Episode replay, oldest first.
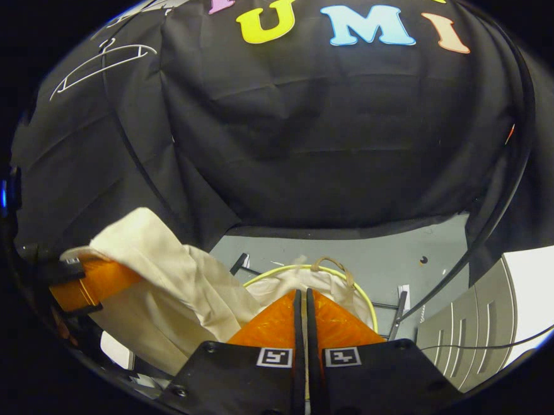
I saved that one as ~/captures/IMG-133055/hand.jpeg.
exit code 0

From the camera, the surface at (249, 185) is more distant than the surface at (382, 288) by 30.6 cm.
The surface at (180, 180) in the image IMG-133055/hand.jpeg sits 108.0 cm from the camera.
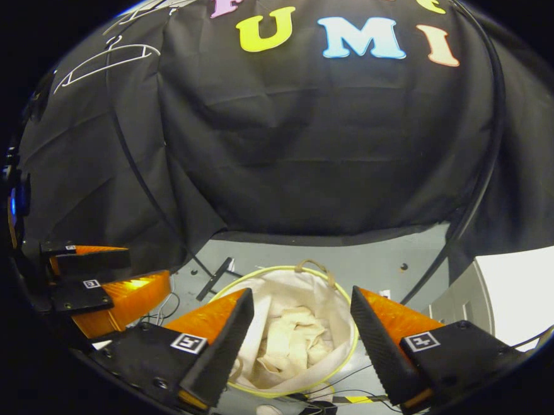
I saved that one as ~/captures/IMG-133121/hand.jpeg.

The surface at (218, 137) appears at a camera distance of 87.1 cm.
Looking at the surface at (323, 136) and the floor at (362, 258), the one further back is the floor at (362, 258).
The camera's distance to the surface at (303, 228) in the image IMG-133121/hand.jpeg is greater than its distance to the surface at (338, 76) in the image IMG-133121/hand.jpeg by 52.3 cm.
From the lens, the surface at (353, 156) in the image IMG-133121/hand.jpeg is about 78.1 cm away.
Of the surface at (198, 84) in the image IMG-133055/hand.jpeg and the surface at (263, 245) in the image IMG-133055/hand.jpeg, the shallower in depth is the surface at (198, 84) in the image IMG-133055/hand.jpeg.
